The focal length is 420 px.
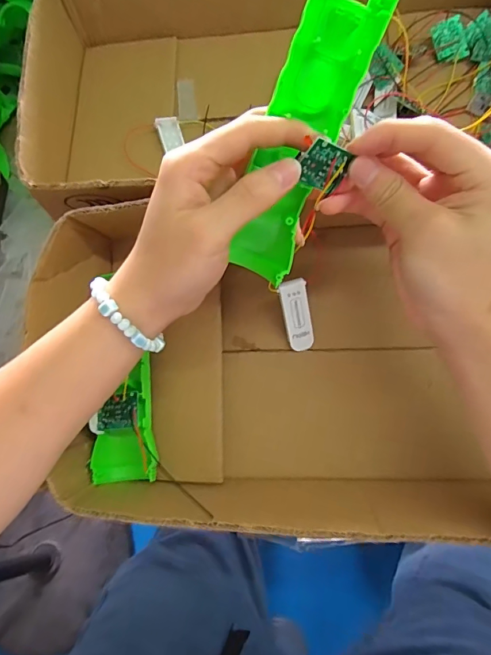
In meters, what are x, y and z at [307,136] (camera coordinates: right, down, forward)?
(0.032, -0.100, 0.219)

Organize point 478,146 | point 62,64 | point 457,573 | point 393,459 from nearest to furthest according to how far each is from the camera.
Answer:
point 478,146 < point 393,459 < point 62,64 < point 457,573

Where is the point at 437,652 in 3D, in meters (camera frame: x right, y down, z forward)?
(0.230, 0.390, 0.516)

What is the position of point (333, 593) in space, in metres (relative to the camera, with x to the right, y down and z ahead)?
(0.186, 0.561, 0.903)

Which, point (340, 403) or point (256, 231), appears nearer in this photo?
point (256, 231)

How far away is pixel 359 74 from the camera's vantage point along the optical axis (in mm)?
220

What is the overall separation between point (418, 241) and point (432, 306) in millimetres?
34

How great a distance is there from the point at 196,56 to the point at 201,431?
0.36m

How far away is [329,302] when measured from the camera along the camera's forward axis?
13.29 inches

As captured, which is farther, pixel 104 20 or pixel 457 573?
pixel 457 573

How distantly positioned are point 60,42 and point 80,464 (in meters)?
0.37

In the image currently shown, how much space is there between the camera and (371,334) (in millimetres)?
338

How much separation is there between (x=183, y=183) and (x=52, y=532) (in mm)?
1030

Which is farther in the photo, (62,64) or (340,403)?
(62,64)

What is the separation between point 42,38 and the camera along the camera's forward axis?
13.78 inches

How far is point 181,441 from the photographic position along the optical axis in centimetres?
32.0

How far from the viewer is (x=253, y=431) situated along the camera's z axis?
33.5 centimetres

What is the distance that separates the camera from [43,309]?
11.91 inches

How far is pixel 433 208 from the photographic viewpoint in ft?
0.71

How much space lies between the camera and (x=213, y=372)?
1.068 feet

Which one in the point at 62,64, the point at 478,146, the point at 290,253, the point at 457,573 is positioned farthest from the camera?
the point at 457,573

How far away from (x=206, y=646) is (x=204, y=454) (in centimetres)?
28.0

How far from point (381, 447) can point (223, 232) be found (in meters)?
0.21
